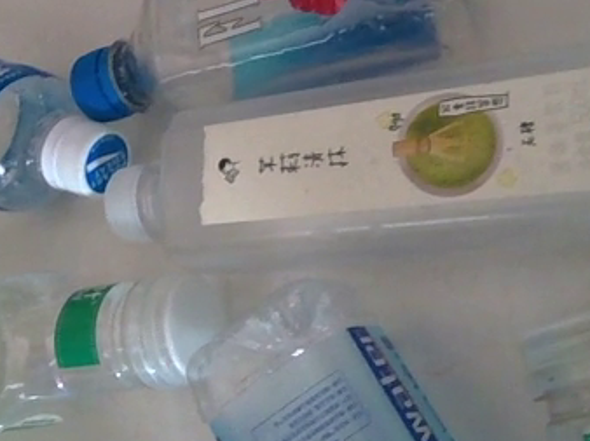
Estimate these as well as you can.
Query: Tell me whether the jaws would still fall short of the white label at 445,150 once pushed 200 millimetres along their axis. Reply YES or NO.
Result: NO
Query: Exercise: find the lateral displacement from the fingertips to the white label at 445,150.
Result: 38 millimetres right
